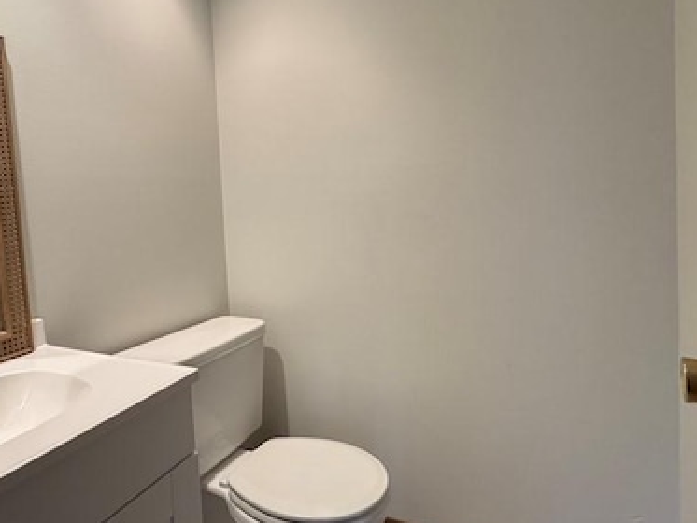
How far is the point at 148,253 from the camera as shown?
1517 millimetres

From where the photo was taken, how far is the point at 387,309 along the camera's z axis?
1689 mm

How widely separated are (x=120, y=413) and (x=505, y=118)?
1.25 meters

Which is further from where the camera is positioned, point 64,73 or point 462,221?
point 462,221

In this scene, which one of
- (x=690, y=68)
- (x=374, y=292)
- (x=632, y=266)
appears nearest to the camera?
(x=690, y=68)

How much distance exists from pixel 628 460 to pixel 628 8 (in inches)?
47.5

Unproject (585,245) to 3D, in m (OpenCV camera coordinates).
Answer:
(0.64, -0.05, 1.45)

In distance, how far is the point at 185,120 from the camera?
5.39 feet

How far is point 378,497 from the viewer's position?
1.31 meters

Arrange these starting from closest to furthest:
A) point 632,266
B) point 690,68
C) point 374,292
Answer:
1. point 690,68
2. point 632,266
3. point 374,292

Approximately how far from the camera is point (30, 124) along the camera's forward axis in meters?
1.14

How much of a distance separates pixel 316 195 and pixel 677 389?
1144 millimetres

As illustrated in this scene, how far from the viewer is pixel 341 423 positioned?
1.83 m

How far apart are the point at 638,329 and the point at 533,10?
2.99ft

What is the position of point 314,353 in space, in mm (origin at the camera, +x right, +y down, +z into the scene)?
(-134, 324, 1819)

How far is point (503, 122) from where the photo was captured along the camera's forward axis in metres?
1.47

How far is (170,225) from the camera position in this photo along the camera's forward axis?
1608 millimetres

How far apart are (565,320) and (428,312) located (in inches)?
15.0

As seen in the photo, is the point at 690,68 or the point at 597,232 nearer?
the point at 690,68

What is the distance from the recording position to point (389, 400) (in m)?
1.75

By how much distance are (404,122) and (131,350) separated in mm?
1090

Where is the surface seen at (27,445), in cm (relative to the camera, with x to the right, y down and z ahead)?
(-49, 28, 72)

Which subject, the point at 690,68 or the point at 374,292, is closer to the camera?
the point at 690,68
